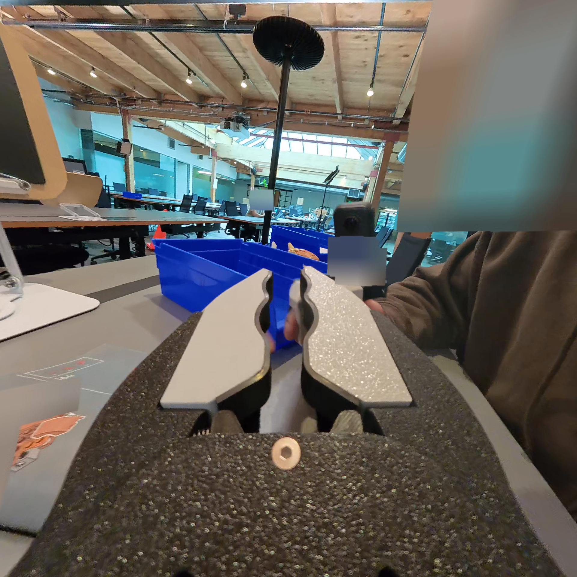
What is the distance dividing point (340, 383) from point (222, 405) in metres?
0.032

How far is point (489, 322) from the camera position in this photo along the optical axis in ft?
1.052

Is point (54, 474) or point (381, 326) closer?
point (381, 326)

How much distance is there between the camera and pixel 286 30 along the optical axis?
1252 millimetres

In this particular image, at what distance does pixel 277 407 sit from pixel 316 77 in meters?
5.879

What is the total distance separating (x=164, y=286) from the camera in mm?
440

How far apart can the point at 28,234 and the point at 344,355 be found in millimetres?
2094

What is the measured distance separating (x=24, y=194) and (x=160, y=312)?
0.257 meters

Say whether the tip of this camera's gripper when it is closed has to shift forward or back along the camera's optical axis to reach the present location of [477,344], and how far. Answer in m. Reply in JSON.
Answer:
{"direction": "forward", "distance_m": 0.194}

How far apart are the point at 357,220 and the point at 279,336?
0.534ft

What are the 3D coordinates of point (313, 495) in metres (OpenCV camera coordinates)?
(0.005, 0.038, 0.044)

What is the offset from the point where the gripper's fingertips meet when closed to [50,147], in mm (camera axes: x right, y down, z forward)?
(-377, -214, 240)

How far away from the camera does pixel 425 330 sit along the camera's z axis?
0.373 metres

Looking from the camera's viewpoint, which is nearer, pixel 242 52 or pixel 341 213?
pixel 341 213

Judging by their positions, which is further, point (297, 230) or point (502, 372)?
point (297, 230)

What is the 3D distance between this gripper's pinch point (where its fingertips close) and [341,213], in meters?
0.158

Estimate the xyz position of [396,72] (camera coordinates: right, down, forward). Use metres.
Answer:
(1.794, -3.586, 4.021)

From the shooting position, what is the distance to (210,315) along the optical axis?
3.67 inches

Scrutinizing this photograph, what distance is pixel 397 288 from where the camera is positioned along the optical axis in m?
0.408

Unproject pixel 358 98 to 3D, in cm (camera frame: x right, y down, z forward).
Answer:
(143.0, -389.1, 495.5)

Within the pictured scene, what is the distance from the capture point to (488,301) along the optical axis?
320 mm

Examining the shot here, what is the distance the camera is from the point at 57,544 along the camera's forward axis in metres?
0.042

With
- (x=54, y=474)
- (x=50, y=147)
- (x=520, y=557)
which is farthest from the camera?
(x=50, y=147)

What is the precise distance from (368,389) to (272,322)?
0.231m

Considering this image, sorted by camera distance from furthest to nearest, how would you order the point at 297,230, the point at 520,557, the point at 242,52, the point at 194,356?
the point at 242,52
the point at 297,230
the point at 194,356
the point at 520,557

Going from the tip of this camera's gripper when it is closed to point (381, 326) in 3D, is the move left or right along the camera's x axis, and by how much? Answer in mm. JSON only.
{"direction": "right", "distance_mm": 34}

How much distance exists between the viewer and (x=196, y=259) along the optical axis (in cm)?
35.2
